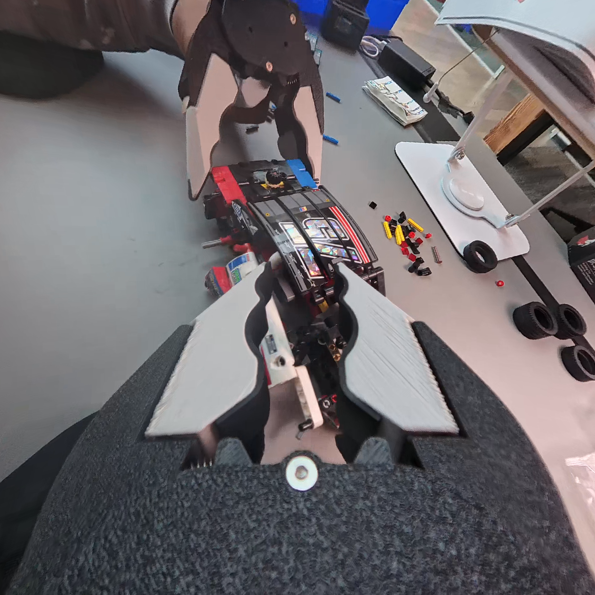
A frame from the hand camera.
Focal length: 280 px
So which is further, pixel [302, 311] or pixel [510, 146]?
pixel [510, 146]

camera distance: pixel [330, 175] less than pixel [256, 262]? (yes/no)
no

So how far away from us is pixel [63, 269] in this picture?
20.4 centimeters

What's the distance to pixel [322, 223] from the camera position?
21.0 centimeters

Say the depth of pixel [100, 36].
25.7 centimeters

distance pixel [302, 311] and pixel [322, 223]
6.9 centimeters

